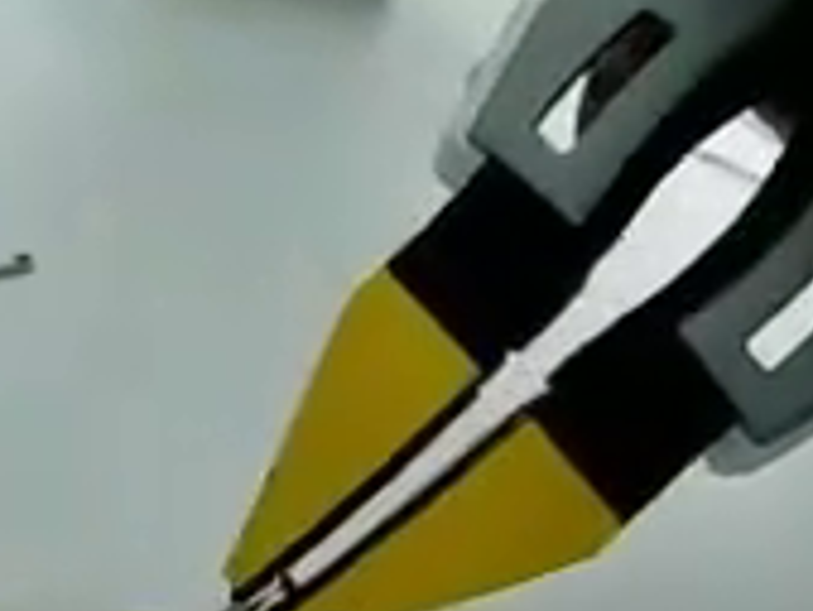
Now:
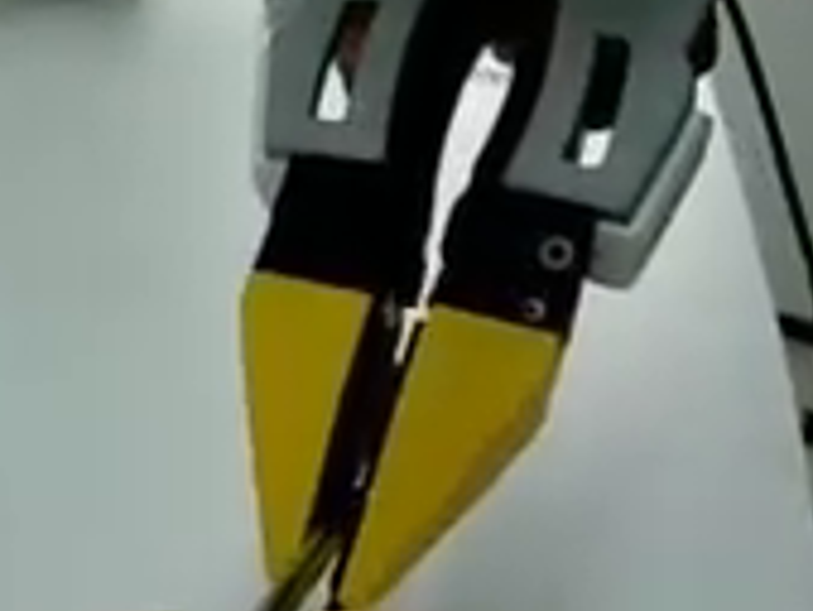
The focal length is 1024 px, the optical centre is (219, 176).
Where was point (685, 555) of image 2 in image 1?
out of view
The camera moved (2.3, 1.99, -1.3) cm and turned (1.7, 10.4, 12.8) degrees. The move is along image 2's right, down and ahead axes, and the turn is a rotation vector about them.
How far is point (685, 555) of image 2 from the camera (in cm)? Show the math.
Same point in image 1: out of view, so can't triangulate
Depth by eye ≈ 27.0 cm
